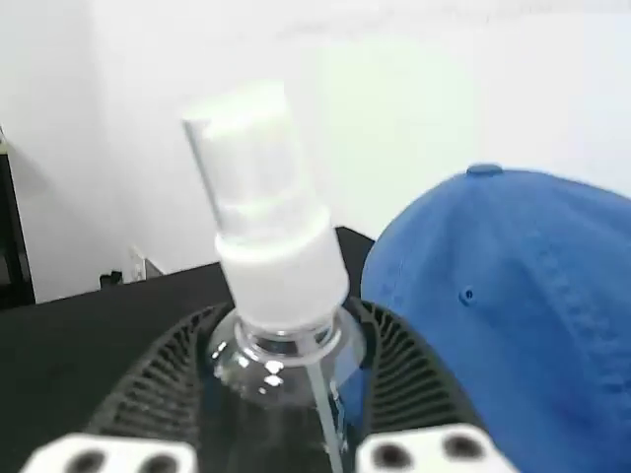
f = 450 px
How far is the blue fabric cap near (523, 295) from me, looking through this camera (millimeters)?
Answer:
169 millimeters
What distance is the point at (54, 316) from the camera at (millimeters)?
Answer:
303 millimeters
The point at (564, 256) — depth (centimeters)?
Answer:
16.6 centimeters
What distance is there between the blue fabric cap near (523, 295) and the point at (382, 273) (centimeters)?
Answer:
5.6 centimeters
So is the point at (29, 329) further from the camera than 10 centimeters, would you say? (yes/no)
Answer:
Yes
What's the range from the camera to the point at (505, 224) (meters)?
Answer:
0.184 meters
